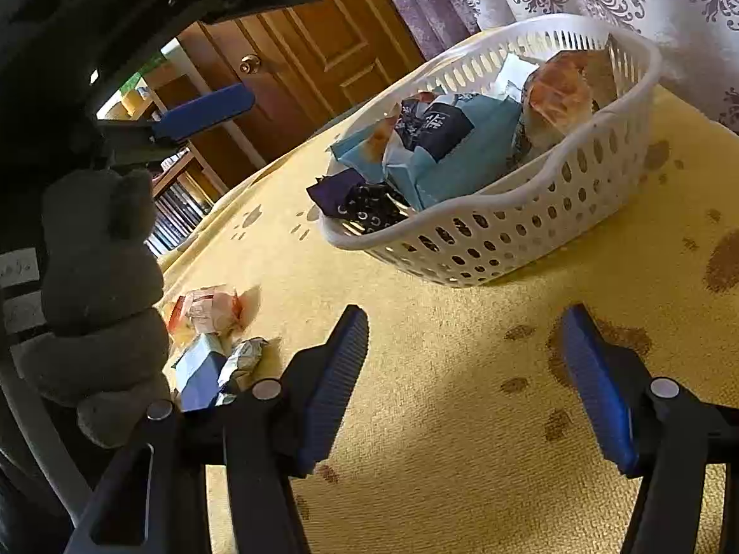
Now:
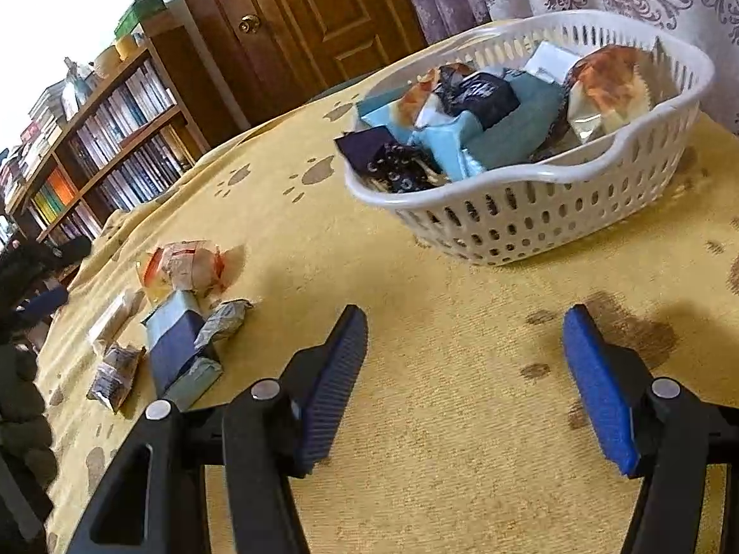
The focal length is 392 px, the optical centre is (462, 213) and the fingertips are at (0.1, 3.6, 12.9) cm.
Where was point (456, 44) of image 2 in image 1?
[426, 70]
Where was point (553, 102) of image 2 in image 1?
[509, 119]
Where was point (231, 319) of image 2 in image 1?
[249, 357]
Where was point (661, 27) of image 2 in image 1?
[629, 17]
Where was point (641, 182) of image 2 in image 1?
[600, 189]
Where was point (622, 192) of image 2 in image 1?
[583, 202]
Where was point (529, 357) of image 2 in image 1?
[509, 372]
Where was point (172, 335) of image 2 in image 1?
[199, 376]
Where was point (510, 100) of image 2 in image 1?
[462, 127]
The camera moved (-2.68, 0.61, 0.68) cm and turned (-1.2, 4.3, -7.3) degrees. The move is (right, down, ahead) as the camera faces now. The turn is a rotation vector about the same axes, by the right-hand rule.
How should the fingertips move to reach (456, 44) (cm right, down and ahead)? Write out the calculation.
Match in image 1: (426, 70)
Lens distortion: small
Without the rotation = (426, 70) rotated by (1.2, -4.3, 7.3) degrees = (415, 54)
Parallax in x = 415 - 456 = -41 px
Pixels from centre = 415 - 462 = -47 px
Depth = (focal length × move right - pixels from centre × move ahead) / parallax = (392 × (-2.68) - (-47) × 0.68) / (-41) = (-1050.56 - (-31.96)) / (-41) = -1018.6 / (-41) = 24.8 cm
Right of the camera ≈ -0.4 cm
Down from the camera ≈ -11.5 cm
Offset = (right, down, depth) - fingertips = (-0.4, -11.5, 24.8) - (0.1, 3.6, 12.9) = (-0.5, -15.1, 11.9) cm
Between the fingers? no
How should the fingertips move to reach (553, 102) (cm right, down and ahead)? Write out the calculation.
Match in image 1: (509, 119)
Lens distortion: small
Without the rotation = (509, 119) rotated by (1.2, -4.3, 7.3) degrees = (492, 116)
Parallax in x = 492 - 553 = -61 px
Pixels from centre = 492 - 462 = 30 px
Depth = (focal length × move right - pixels from centre × move ahead) / parallax = (392 × (-2.68) - 30 × 0.68) / (-61) = (-1050.56 - 20.4) / (-61) = -1070.96 / (-61) = 17.6 cm
Right of the camera ≈ 4.3 cm
Down from the camera ≈ -5.2 cm
Offset = (right, down, depth) - fingertips = (4.3, -5.2, 17.6) - (0.1, 3.6, 12.9) = (4.2, -8.8, 4.7) cm
Between the fingers? no
